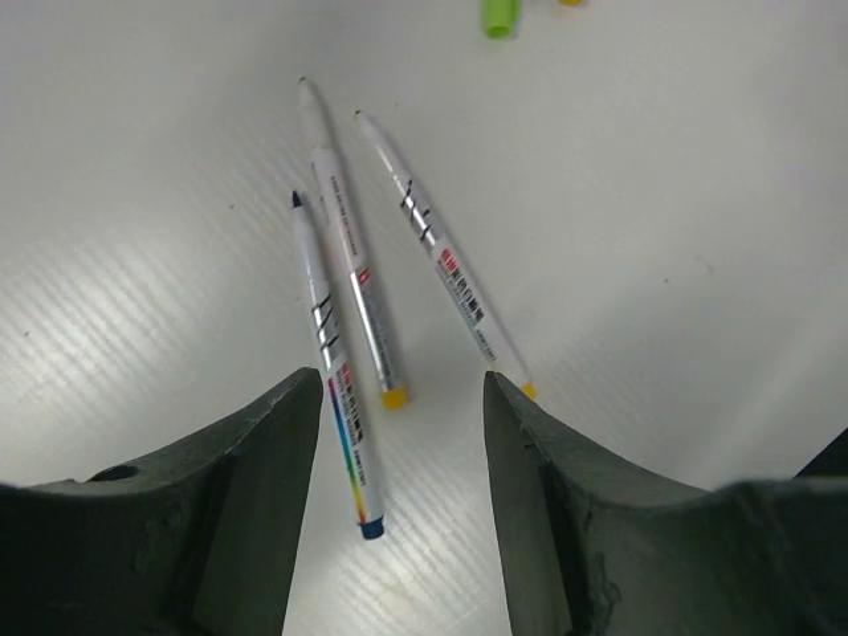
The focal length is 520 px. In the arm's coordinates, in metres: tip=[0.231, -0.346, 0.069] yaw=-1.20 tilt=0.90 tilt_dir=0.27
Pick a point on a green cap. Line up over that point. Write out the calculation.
Green cap: at (501, 25)
Where the gripper would land: (411, 373)
Offset right in the picture ~ 0.033 m
Offset up in the picture ~ 0.135 m
Picture right, in the arm's axes = (cos(yaw), sin(yaw)) = (cos(-1.20), sin(-1.20)) = (0.362, -0.932)
Picture up, in the arm's axes = (-sin(yaw), cos(yaw)) = (0.932, 0.362)
Move = offset right * picture right + offset up * picture up = 0.033 * (0.362, -0.932) + 0.135 * (0.932, 0.362) = (0.138, 0.018) m
Target = tip + move = (0.231, -0.346) + (0.138, 0.018) = (0.369, -0.328) m
Distance to move = sqrt(0.138**2 + 0.018**2) = 0.139 m
Lined up to begin with (within 0.02 m)? 0.139 >= 0.02, so no
